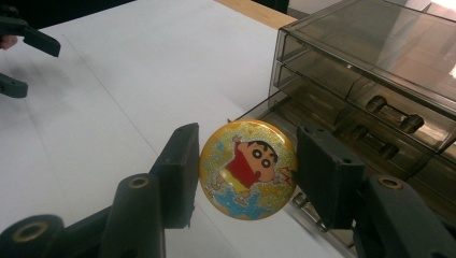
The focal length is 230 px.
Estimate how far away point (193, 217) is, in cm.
20.4
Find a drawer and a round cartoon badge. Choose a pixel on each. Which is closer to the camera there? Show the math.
Drawer: pixel (415, 120), depth ≈ 15.3 cm
Round cartoon badge: pixel (247, 159), depth ≈ 8.4 cm
Compare the depths: 8.4 < 15.3
Answer: round cartoon badge
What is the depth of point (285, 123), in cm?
26.7
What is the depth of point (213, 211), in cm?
20.7
